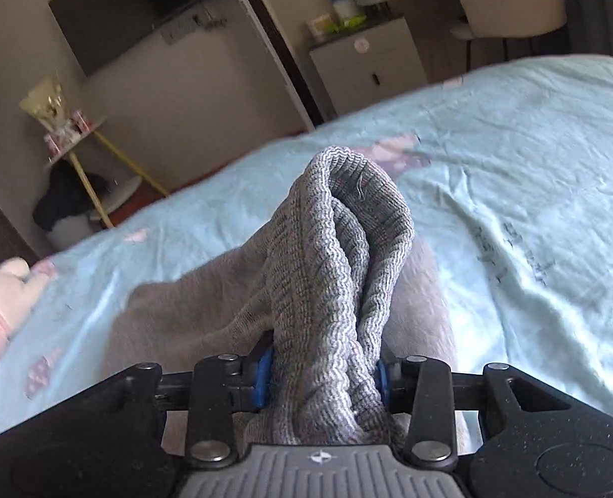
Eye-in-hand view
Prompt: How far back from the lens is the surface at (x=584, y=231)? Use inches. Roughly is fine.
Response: 10 inches

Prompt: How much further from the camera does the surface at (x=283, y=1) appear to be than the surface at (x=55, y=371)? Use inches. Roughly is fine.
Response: 39 inches

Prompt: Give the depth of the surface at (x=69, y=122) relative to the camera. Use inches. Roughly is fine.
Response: 62 inches

